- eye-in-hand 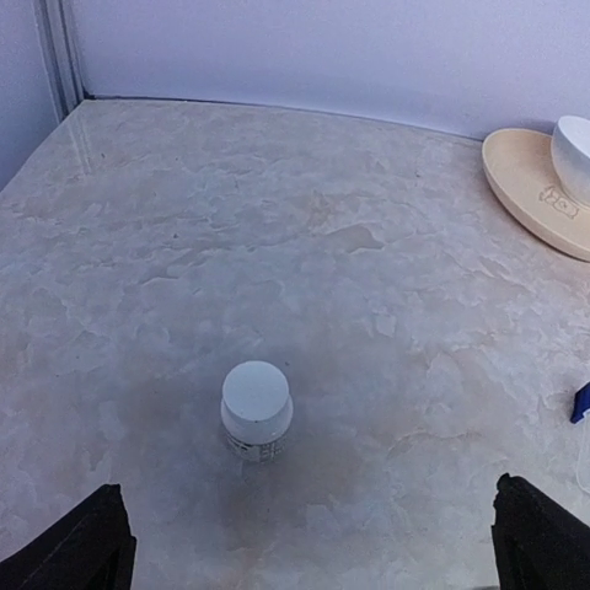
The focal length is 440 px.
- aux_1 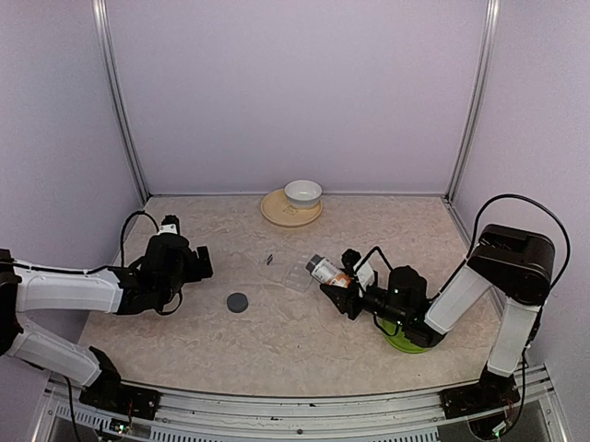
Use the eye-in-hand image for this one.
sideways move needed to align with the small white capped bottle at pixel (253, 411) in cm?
2.2 cm to the left.
